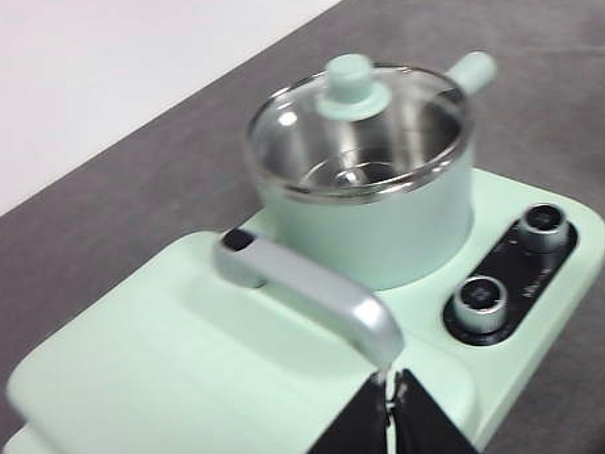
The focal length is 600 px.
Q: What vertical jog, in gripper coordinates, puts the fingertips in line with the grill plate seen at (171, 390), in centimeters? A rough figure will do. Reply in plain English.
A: In gripper coordinates, the vertical correction needed to align with the grill plate seen at (171, 390) is 12 centimeters down.
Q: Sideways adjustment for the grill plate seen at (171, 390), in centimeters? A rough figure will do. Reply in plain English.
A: Measured left/right from the fingertips, the grill plate seen at (171, 390) sits 13 centimeters to the left.
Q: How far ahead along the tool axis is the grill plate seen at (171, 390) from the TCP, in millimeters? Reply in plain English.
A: The grill plate seen at (171, 390) lies ahead of the gripper tips, along the gripper axis, by 186 millimeters.
